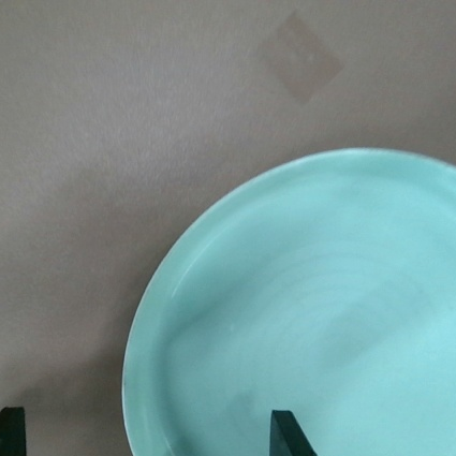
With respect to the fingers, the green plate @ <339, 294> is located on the right.
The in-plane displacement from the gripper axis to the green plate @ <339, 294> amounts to 8.0 cm right and 4.7 cm up.
